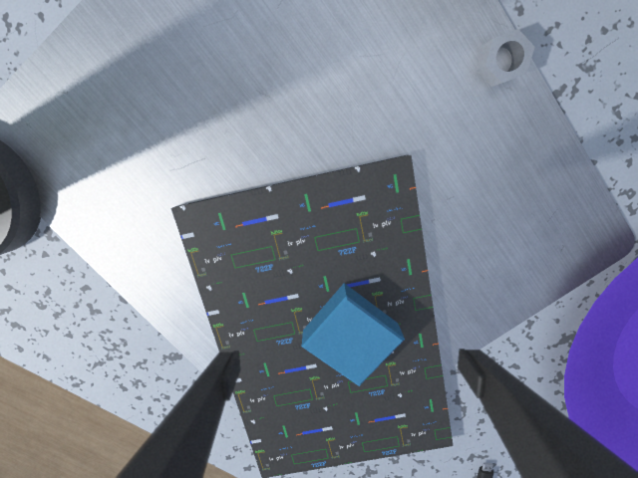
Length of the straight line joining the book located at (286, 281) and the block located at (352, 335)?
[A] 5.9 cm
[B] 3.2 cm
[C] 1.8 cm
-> A
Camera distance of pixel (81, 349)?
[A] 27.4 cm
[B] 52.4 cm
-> A
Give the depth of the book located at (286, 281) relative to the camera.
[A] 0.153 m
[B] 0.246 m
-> B
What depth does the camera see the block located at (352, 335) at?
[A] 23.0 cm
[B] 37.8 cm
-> A
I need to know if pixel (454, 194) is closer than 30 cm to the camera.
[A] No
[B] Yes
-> B
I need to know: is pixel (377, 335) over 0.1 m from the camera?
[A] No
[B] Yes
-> B
